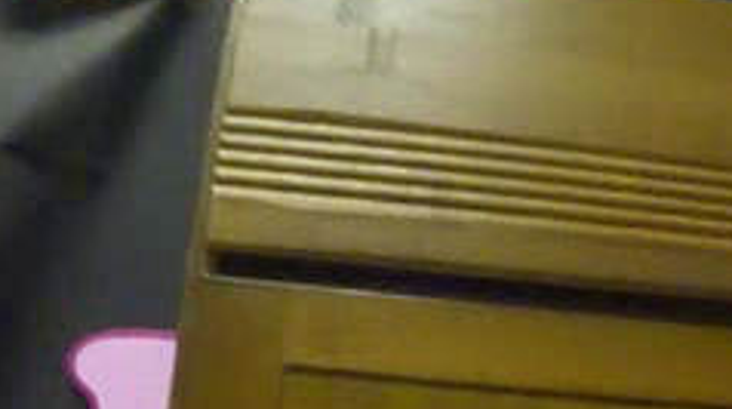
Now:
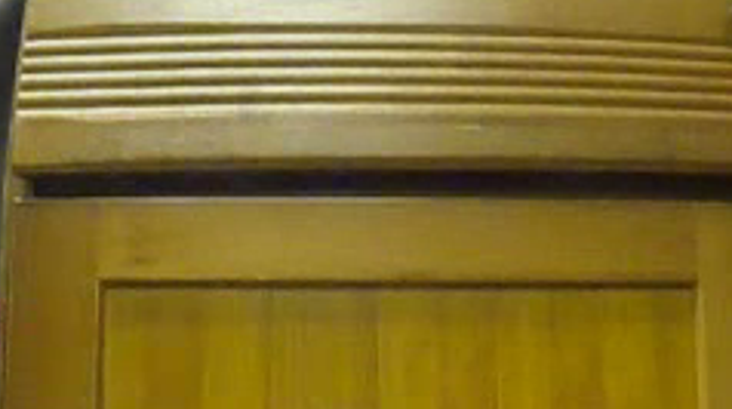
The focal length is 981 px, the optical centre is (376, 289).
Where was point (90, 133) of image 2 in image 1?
[286, 218]
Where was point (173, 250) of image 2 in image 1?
[359, 342]
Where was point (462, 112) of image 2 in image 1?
[638, 236]
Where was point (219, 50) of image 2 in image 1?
[419, 151]
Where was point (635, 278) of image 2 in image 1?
out of view
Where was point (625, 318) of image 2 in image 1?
out of view
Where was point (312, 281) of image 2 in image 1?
[486, 384]
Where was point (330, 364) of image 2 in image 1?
out of view
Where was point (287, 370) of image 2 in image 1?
out of view
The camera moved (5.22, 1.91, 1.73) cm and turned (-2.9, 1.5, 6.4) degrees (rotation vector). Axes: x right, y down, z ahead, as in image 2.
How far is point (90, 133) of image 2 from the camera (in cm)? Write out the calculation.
Match in image 1: (286, 218)
Lens distortion: too large to triangulate
Depth by eye ≈ 31.2 cm
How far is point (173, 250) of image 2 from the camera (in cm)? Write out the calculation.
Match in image 1: (359, 342)
Lens distortion: small
Without the rotation = (359, 342) rotated by (2.9, -1.5, -6.4) degrees = (337, 295)
Parallax in x = 337 - 173 = 164 px
Pixels from centre = 337 - 376 = -39 px
Depth = (focal length · move right - pixels from centre · move ahead) / parallax = (981 · 5.22 - (-39) · 1.73) / 164 = (5120.82 - (-67.47)) / 164 = 5188.29 / 164 = 31.6 cm
